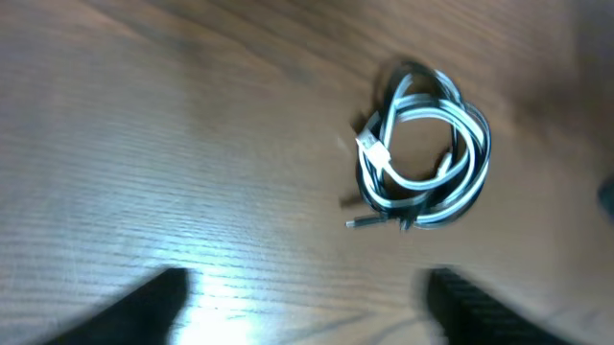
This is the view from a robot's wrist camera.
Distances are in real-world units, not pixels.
how far is it the spot at (596, 184) to the spot at (467, 19)
Reply in plain English.
Answer:
Best guess: 10.3 inches.
Distance, the spot at (138, 258) to the spot at (206, 162)? Reply in plain English.
Answer:
They're about 3.1 inches apart.
Depth check: which is nearer the camera, the spot at (596, 184) or the spot at (184, 62)? Reply in plain English.
Answer:
The spot at (184, 62).
Say the depth of the spot at (206, 162). Reply in plain English.
Answer:
Roughly 8.3 inches.
